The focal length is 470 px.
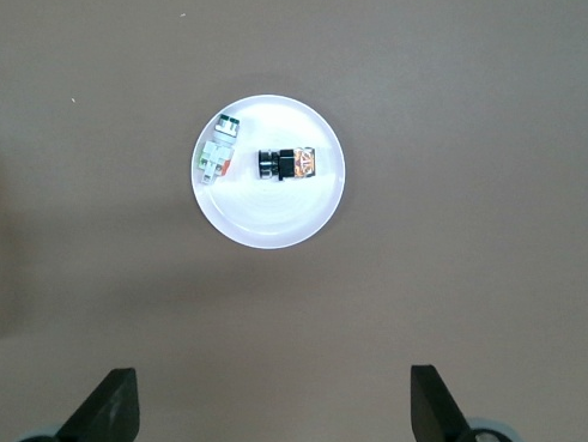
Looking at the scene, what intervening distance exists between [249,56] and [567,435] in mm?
657

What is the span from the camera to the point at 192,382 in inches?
24.32

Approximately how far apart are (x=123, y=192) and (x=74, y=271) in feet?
0.398

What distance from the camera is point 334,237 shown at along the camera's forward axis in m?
0.587

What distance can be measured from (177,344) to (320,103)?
0.357m

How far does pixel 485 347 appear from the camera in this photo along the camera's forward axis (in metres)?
0.611

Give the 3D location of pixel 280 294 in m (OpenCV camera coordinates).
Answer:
(-0.017, 0.093, 0.599)

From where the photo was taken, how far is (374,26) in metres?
0.545

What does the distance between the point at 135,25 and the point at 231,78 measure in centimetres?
12.8

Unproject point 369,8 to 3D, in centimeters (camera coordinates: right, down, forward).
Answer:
(9.0, -25.3, 54.1)

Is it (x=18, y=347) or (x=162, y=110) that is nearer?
(x=162, y=110)

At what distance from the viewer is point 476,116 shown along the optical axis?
22.11 inches

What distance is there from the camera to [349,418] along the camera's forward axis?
24.67 inches

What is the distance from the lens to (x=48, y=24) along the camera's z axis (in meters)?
0.544

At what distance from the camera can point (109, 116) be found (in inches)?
22.14

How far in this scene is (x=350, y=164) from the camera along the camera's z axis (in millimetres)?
572

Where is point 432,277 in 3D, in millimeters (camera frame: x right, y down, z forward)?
(179, 72, 595)

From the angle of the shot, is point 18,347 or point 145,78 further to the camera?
point 18,347

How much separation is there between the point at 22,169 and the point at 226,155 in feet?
0.856

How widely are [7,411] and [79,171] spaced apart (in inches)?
13.24
